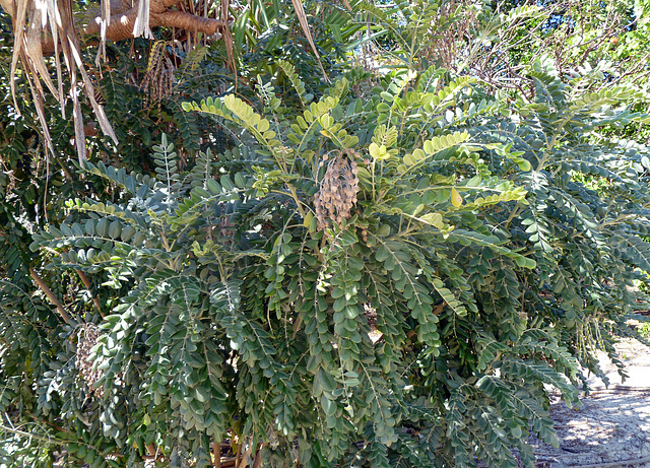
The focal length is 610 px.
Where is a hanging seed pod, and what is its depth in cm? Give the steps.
Pixel: (336, 190)
Edge pixels: (324, 228), (350, 151)
Span in the image = sqrt((350 - 324)**2 + (228 - 151)**2) = 81 px
Real span ~ 12.4 cm
Depth = focal length * real span / span in the image = 610 * 12.4 / 81 = 93.4 cm
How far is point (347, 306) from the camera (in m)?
0.96
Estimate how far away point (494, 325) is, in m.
1.28
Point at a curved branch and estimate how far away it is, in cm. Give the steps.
Pixel: (50, 295)
Edge pixels: (29, 267), (70, 324)
Span in the image = sqrt((70 - 29)**2 + (324 - 267)**2) = 70 px
Real span ~ 15.8 cm
Depth = focal length * real span / span in the image = 610 * 15.8 / 70 = 137.7 cm
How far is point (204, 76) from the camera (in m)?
1.37
